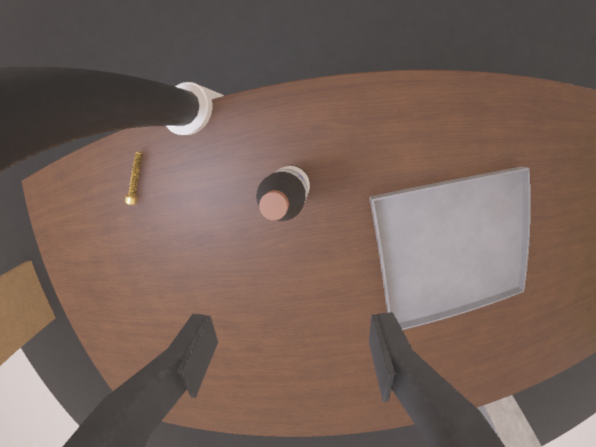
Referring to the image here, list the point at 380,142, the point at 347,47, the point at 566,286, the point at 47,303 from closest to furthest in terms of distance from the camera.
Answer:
the point at 380,142 < the point at 566,286 < the point at 347,47 < the point at 47,303

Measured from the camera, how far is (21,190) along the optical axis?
56.09 inches

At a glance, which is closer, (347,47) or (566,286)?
(566,286)

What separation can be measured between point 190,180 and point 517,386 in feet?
3.47

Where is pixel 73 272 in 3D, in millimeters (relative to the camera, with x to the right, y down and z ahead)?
(-607, 131, 559)

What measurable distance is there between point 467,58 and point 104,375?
199.5cm

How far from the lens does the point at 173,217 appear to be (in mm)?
480

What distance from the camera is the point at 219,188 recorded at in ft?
1.49

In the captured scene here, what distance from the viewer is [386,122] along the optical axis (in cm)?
39.8

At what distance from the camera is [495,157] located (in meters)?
0.39

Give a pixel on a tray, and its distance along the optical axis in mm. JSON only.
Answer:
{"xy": [453, 245], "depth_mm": 441}

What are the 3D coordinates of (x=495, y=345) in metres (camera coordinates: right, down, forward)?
(0.484, 0.306, 0.504)

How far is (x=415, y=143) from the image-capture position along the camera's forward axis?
402 millimetres

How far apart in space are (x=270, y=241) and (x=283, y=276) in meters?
0.07

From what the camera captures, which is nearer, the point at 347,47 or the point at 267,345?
the point at 267,345

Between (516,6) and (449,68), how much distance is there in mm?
698

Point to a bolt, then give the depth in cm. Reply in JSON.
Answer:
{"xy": [134, 180], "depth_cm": 44.7}

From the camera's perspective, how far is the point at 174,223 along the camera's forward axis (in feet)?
1.58

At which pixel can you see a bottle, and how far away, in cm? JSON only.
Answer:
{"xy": [288, 188], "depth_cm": 31.0}

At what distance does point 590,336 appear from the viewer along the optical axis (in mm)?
481
